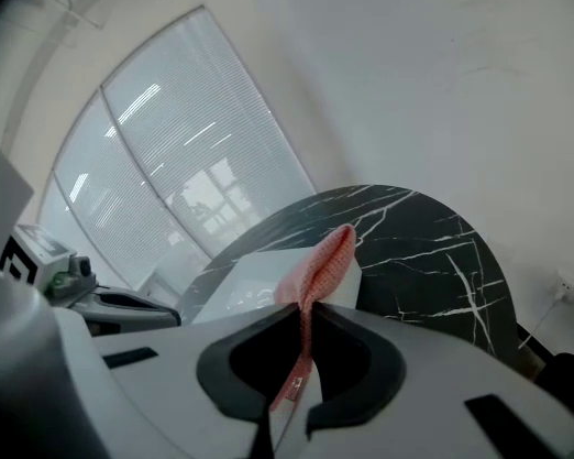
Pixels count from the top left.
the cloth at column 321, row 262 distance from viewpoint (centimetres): 10.5
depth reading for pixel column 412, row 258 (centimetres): 18.9
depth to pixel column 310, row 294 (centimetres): 10.0
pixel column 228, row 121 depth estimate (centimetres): 105.0
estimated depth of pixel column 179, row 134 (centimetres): 103.7
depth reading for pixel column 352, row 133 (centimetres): 81.2
